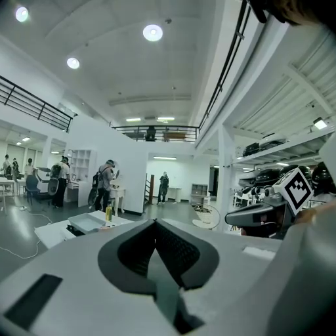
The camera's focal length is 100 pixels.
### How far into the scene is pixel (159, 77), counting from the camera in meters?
roughly 3.99m

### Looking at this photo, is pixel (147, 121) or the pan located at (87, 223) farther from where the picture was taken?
pixel (147, 121)

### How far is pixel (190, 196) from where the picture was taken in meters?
roughly 5.16m

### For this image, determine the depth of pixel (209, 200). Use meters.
roughly 5.02m

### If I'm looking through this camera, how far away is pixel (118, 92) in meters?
roughly 4.68m

